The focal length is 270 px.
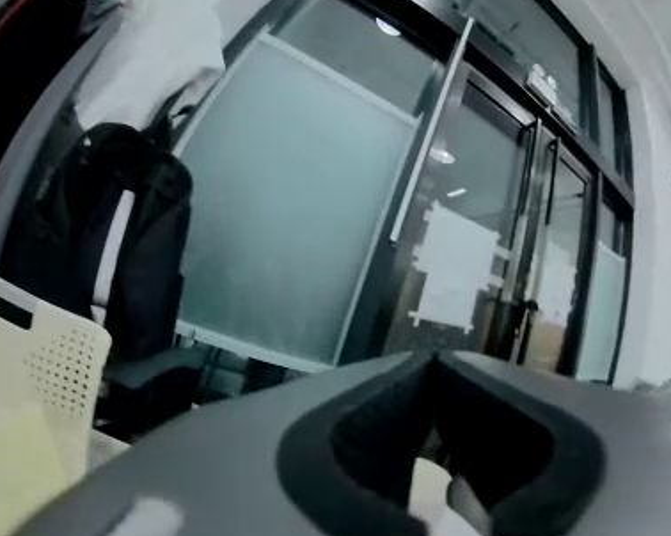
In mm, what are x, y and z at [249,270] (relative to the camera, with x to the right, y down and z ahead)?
(-326, 14, 1063)

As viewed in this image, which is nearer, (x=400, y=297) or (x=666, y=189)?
(x=400, y=297)

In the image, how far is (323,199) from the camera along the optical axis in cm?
110.4

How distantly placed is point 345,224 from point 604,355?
2.657 m

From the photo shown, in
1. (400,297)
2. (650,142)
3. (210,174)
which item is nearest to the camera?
(210,174)

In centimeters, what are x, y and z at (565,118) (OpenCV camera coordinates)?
(164.0, -109.6, 127.2)

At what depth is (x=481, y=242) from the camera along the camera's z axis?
4.082 feet

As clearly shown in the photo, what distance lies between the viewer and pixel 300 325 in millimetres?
1112

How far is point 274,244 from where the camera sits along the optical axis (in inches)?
42.34

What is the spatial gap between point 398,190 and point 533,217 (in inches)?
36.21

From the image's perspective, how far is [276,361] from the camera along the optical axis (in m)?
1.095

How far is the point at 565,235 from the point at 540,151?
656 millimetres

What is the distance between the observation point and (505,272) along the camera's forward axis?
1.285m

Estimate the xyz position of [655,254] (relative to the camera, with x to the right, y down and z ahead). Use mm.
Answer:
(3008, 35, 1394)

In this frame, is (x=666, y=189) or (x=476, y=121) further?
(x=666, y=189)

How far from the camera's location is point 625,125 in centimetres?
171.2

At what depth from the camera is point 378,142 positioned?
3.719 ft

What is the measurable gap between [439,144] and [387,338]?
94.6 centimetres

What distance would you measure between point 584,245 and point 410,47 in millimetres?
1955

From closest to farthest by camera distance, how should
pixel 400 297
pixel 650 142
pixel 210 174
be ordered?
pixel 210 174, pixel 400 297, pixel 650 142

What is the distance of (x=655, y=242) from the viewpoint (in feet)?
4.579

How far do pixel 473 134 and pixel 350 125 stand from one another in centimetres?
70.4

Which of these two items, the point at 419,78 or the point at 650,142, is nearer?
the point at 419,78
